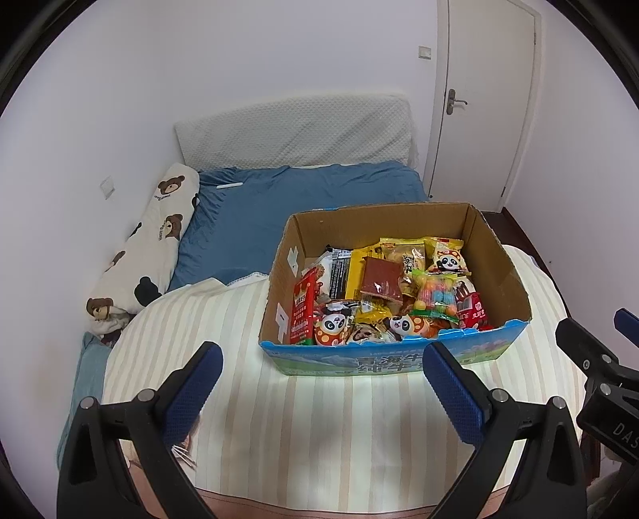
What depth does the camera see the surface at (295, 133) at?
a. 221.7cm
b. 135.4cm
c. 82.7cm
b.
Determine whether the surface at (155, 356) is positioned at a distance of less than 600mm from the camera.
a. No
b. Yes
b.
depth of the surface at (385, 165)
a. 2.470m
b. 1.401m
b.
